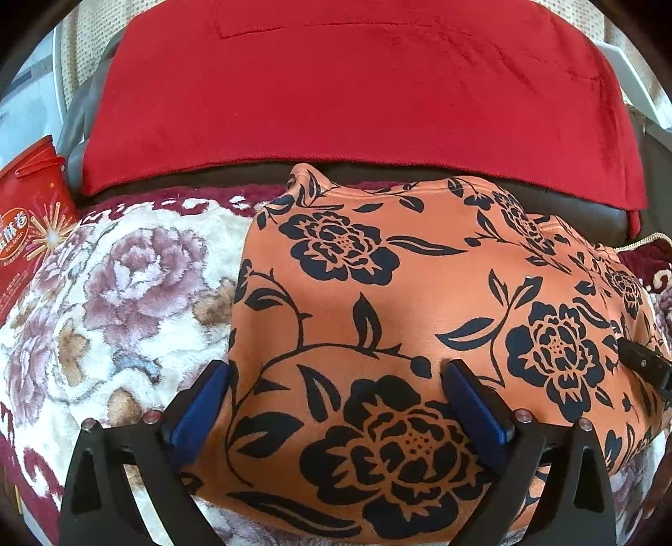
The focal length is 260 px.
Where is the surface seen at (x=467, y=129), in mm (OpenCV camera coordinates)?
(180, -216, 271)

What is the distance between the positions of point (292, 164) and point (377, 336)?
0.287m

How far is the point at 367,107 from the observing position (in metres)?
0.278

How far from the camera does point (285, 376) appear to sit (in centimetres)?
10.3

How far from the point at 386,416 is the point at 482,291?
8.7 cm

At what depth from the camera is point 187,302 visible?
180mm

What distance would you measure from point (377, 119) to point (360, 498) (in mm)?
368

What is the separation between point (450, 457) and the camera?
0.082 meters

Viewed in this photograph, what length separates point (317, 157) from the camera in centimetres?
31.0

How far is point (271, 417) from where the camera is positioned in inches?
3.62

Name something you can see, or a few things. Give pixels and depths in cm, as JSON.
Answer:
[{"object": "fluffy plush blanket", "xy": [126, 295], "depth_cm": 17.4}, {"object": "garment", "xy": [410, 303], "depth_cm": 13.1}]

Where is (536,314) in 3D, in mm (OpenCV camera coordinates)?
(117, 15, 117)

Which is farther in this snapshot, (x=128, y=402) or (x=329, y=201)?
(x=329, y=201)

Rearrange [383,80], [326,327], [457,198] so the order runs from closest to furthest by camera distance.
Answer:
[326,327] < [457,198] < [383,80]

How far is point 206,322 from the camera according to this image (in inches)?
6.80

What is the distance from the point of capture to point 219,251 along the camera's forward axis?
216 millimetres

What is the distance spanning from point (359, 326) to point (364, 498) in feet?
0.256

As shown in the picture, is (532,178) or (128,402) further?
(532,178)
